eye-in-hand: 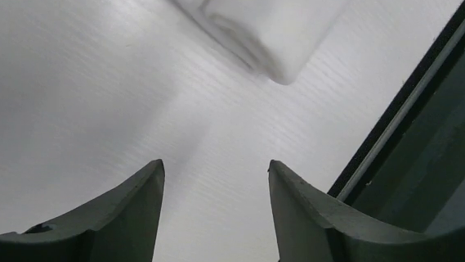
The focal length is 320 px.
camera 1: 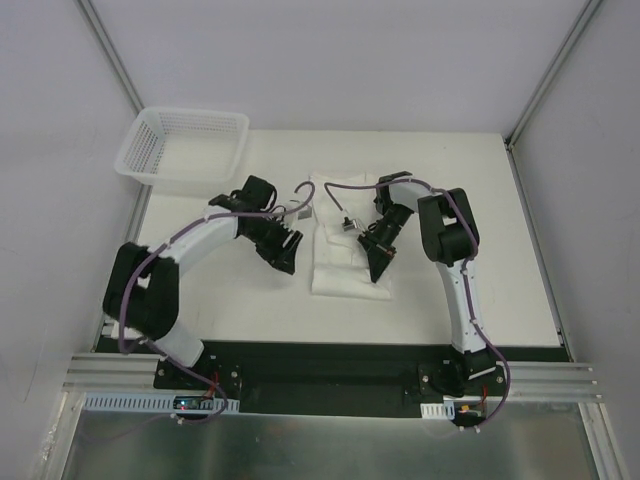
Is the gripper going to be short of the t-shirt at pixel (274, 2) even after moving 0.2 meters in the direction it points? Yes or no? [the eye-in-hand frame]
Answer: no
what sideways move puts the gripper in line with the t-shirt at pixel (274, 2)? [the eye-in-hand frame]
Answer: 0.035 meters to the right
